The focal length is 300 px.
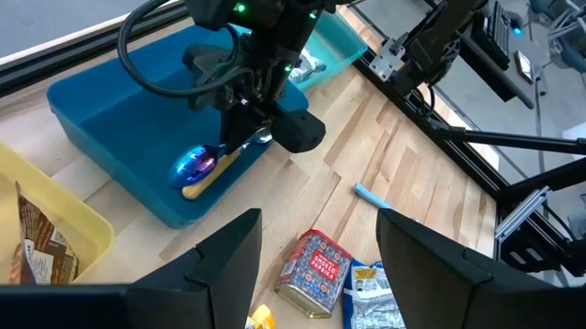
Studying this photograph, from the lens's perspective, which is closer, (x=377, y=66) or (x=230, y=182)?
(x=230, y=182)

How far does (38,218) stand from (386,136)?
1.794 ft

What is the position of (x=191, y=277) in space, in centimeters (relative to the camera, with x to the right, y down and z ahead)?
(-2.0, 2.2, 6.0)

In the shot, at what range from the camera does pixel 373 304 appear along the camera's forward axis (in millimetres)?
375

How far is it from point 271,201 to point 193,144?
0.420 feet

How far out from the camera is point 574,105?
454.6 centimetres

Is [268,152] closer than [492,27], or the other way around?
[268,152]

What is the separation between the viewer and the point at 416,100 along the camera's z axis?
2.267 feet

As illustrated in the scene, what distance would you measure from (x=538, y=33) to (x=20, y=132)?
5688 mm

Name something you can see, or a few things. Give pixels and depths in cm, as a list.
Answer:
- yellow-handled utensil (210,178): 37.1 cm

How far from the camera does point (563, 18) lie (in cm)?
398.7

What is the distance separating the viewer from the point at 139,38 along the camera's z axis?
1.400ft

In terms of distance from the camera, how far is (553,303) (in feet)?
0.139

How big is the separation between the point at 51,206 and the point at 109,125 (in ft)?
0.372

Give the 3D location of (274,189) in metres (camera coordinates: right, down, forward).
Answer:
(-0.025, 0.035, 0.425)

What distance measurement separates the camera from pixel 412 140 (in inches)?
25.48

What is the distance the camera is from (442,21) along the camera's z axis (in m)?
0.501
